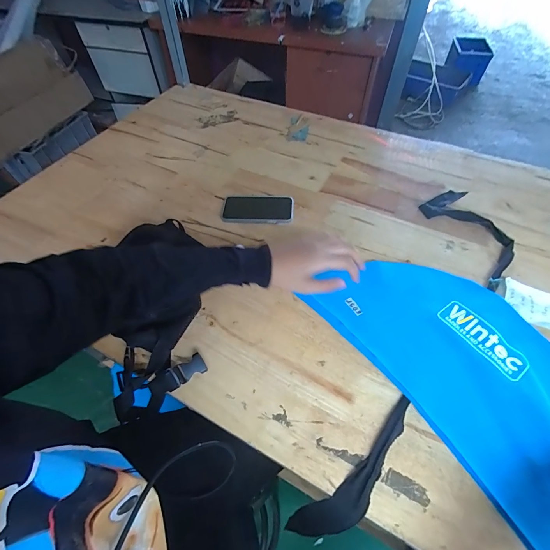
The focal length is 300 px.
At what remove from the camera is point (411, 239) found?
1.865 feet

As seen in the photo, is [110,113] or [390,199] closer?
[390,199]

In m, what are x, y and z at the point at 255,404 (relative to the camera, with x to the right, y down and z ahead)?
(-0.026, 0.178, 0.404)

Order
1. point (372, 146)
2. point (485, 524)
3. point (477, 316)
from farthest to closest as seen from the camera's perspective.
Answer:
point (372, 146) → point (477, 316) → point (485, 524)

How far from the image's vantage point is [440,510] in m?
0.34

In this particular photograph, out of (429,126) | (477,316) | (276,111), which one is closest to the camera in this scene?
(477,316)

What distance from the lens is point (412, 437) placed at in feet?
1.24

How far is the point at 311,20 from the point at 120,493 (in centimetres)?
183.2

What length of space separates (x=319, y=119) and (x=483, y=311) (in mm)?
653

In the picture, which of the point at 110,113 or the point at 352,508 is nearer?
the point at 352,508

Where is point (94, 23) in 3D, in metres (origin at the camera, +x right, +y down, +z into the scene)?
(-0.910, -1.265, 1.486)

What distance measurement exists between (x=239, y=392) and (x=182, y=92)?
0.91 m

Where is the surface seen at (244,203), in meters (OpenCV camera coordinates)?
(-0.065, -0.149, 0.616)

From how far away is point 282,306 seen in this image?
487 millimetres

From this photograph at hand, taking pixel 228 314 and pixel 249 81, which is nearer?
pixel 228 314

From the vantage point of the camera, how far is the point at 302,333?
1.523ft

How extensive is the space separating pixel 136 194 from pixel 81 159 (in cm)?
19.9

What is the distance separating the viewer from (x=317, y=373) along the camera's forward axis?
427 millimetres

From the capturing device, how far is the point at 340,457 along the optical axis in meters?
0.37

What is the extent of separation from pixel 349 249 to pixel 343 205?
0.23 meters

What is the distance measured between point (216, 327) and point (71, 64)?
2.11m

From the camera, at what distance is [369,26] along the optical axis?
54.97 inches

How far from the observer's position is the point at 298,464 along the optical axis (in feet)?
1.20
